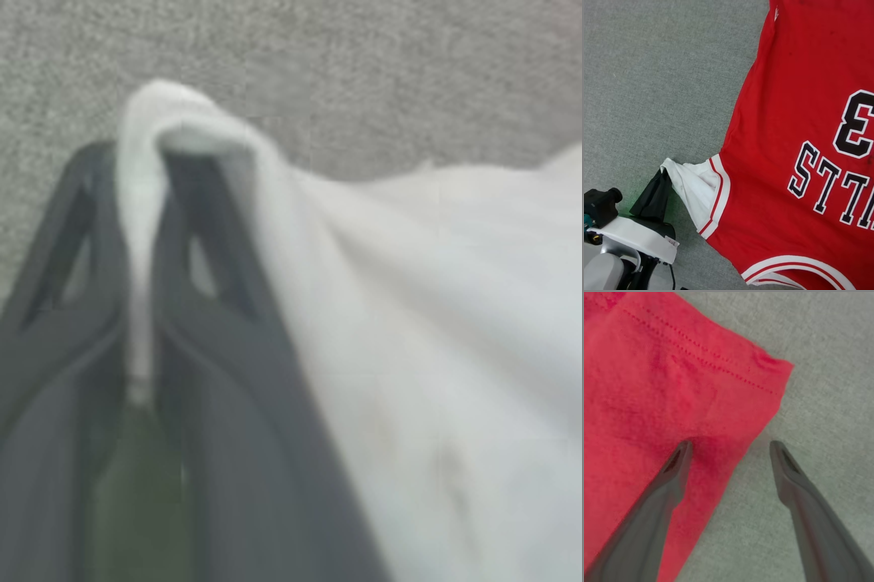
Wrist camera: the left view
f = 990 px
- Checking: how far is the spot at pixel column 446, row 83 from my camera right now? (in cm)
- Approx. 13.0 cm.
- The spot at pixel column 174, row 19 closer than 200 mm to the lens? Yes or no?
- Yes.
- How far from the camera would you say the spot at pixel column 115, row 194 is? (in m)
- Approx. 0.090 m.
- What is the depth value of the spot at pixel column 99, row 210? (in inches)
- Approx. 3.5 in.
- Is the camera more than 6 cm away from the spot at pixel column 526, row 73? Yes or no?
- Yes.
